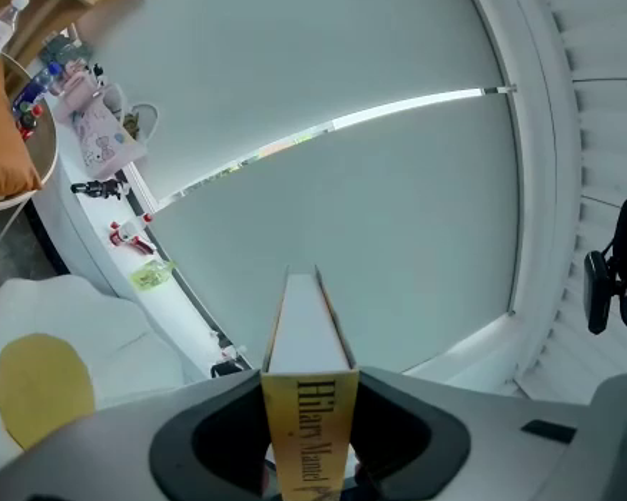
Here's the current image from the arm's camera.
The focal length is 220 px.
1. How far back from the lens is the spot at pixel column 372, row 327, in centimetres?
approximately 121.8 cm
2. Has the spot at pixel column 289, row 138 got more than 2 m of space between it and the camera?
no
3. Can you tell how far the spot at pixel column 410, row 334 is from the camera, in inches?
approximately 51.5 in
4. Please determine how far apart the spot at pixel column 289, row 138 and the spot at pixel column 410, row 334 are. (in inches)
approximately 52.6 in
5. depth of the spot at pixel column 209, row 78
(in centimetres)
approximately 67.9 cm
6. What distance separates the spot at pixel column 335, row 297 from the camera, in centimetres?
approximately 108.9 cm
